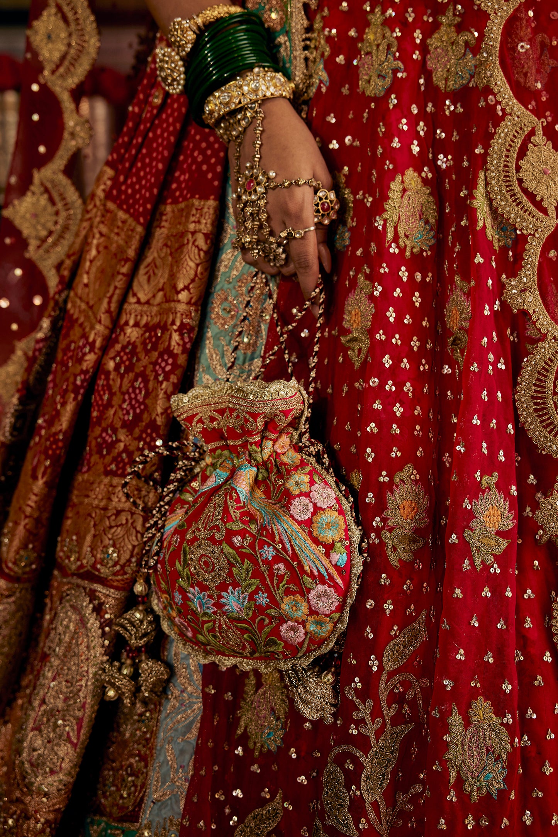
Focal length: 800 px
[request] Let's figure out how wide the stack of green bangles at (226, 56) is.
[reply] My estimate is 6.6 centimeters.
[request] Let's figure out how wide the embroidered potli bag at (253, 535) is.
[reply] My estimate is 14.6 centimeters.
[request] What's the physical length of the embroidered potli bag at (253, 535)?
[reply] 28.4 centimeters end to end.
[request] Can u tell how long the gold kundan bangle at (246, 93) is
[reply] About 6.7 centimeters, I think.
